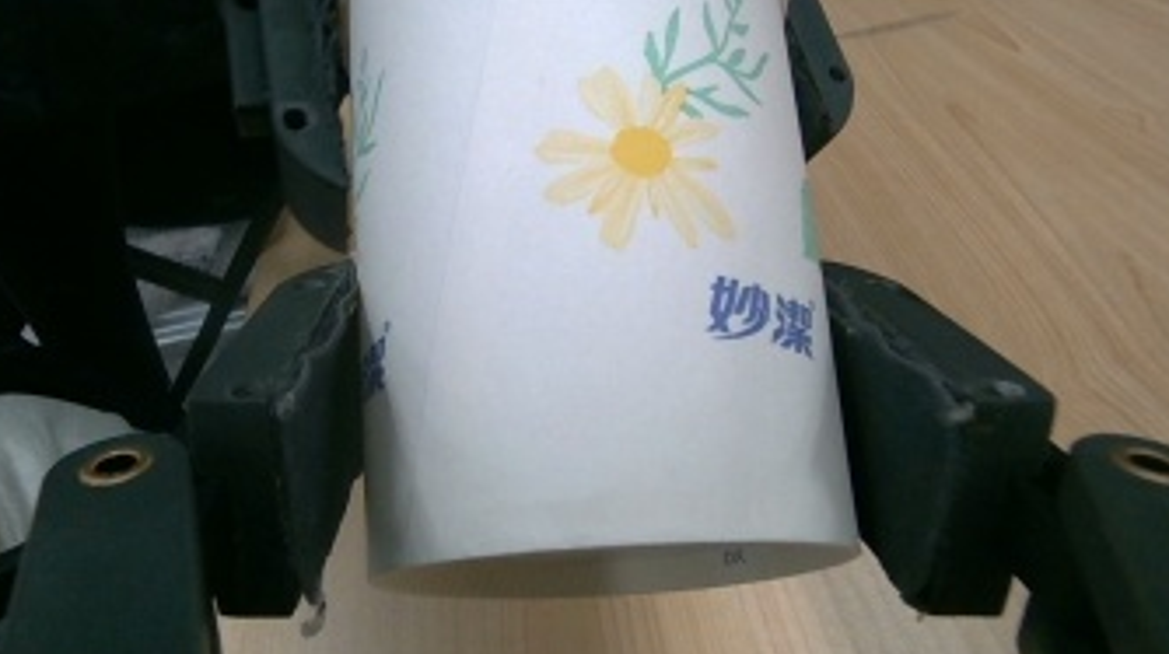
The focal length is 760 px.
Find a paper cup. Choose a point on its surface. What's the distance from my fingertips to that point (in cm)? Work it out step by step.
Where the fingertips would meet: at (579, 334), depth ~ 11.2 cm
Paper cup: at (607, 456), depth ~ 6.1 cm
Ahead = object depth - fingertip depth = 6.1 - 11.2 = -5.1 cm
Right of the fingertips ~ -0.2 cm
Down from the fingertips ~ 0.6 cm
Distance = sqrt(ahead**2 + right**2 + down**2) = sqrt((-5.1)**2 + (-0.2)**2 + 0.6**2) = 5.1 cm
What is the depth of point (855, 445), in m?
0.077
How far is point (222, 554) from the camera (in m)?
0.066
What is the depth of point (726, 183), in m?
0.071
